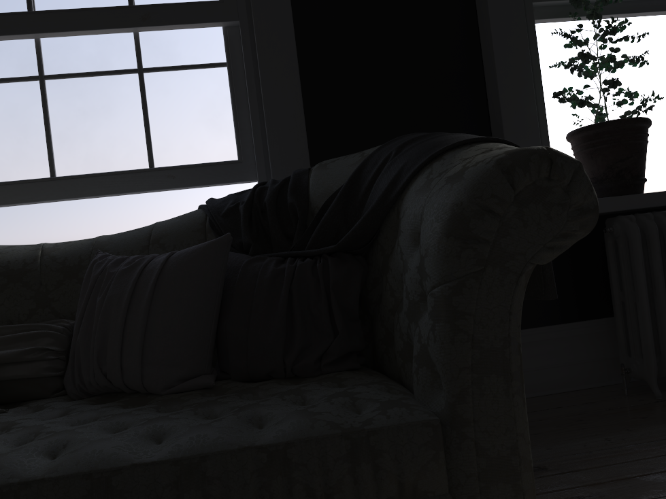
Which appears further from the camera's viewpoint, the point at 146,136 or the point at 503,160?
the point at 146,136

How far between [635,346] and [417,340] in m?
1.83

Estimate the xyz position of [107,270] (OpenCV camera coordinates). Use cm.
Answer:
(-69, 6, 184)

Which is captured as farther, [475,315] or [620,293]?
[620,293]

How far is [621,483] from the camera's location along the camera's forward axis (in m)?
1.80

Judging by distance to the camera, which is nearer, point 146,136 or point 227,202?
point 227,202

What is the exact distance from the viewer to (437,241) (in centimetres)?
128

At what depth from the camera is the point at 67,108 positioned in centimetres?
270

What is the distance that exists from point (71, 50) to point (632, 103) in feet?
8.51

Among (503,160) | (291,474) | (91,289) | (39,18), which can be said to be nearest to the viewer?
(291,474)

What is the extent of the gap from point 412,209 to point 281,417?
606mm

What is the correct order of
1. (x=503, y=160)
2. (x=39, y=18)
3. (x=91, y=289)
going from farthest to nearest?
(x=39, y=18), (x=91, y=289), (x=503, y=160)

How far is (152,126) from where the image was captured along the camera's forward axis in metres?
2.75

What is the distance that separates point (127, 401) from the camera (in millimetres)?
1606

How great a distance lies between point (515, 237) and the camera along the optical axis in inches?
48.1

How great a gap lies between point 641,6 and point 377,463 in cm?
292

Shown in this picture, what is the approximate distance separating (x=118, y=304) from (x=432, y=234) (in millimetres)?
952

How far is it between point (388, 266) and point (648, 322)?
1604mm

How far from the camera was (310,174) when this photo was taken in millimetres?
2125

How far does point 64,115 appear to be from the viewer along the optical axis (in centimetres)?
269

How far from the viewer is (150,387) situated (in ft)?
5.32

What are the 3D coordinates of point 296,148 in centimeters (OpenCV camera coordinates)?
(-16, -45, 272)

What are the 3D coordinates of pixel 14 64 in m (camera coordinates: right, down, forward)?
(-1.41, -0.82, 2.67)
